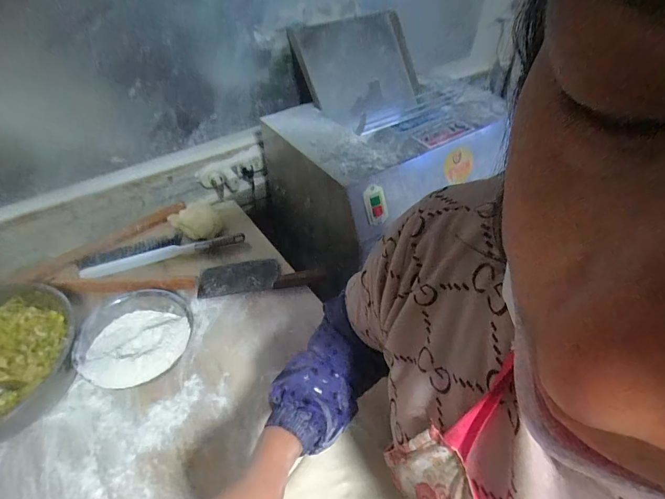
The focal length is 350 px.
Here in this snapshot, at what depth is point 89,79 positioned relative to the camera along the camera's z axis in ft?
2.193

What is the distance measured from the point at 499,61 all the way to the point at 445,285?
56.93 inches

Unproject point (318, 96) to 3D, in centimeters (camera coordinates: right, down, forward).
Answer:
(-4.1, -44.8, 101.6)

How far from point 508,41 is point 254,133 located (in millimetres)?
1078

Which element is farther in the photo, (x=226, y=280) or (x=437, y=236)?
(x=226, y=280)

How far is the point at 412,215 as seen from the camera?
300 millimetres

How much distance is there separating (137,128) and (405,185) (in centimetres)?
59.4

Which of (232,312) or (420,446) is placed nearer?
(420,446)

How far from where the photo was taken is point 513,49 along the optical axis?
1350mm

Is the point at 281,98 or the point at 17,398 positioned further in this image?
the point at 281,98

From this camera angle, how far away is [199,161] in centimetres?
87.7

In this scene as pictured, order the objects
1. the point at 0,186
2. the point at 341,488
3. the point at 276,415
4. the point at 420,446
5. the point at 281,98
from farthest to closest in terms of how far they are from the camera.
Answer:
1. the point at 281,98
2. the point at 0,186
3. the point at 341,488
4. the point at 276,415
5. the point at 420,446

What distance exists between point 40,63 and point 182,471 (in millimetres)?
766

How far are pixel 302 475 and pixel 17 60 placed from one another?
34.70 inches

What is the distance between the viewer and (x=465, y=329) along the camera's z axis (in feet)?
0.814

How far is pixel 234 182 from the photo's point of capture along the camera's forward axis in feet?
3.027

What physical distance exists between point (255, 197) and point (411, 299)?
798 millimetres

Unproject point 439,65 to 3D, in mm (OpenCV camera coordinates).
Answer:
(372, -641, 1212)

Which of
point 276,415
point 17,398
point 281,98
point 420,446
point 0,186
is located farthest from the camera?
point 281,98

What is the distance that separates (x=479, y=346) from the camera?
238 mm

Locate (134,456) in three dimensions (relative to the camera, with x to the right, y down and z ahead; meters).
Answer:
(-0.304, 0.319, 0.535)

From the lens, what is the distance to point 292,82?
0.921 metres

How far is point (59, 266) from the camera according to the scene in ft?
2.511
